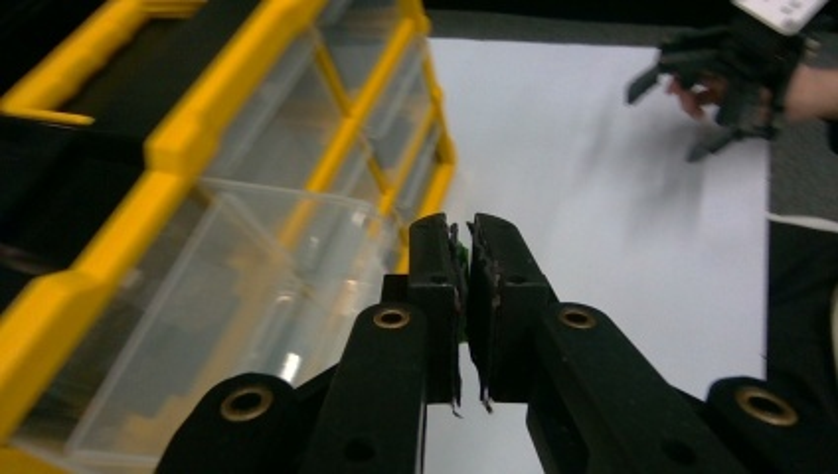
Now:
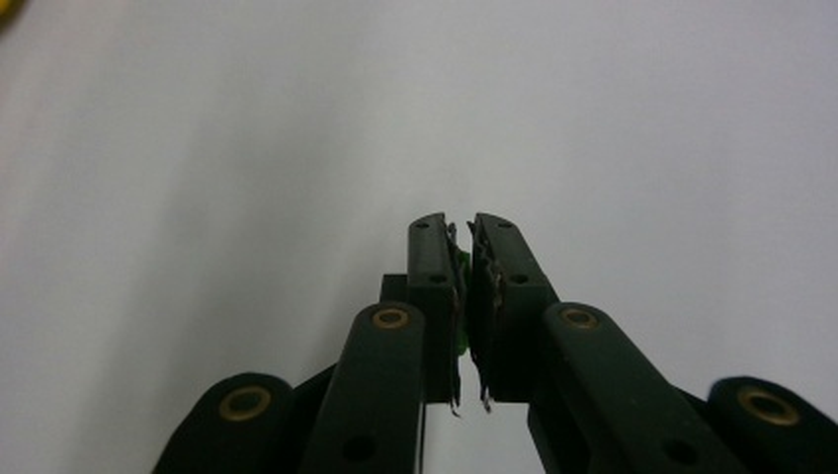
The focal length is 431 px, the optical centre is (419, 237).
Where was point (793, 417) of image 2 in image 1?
on the gripper
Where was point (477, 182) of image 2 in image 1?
hidden
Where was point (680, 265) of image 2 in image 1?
[672, 370]
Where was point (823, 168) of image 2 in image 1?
[746, 333]
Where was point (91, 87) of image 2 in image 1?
hidden
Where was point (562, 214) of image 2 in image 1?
hidden
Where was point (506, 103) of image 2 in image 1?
[596, 299]
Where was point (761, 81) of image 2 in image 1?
[716, 293]
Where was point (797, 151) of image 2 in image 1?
[733, 325]
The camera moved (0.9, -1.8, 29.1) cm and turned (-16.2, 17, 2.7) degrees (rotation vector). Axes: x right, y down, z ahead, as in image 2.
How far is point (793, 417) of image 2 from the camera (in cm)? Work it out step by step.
Same point in image 1: it moves with the camera, so can't triangulate
Depth ≈ 5.3 cm
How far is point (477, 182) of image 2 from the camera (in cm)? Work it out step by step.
Same point in image 1: hidden, so can't triangulate
Depth ≈ 15.9 cm
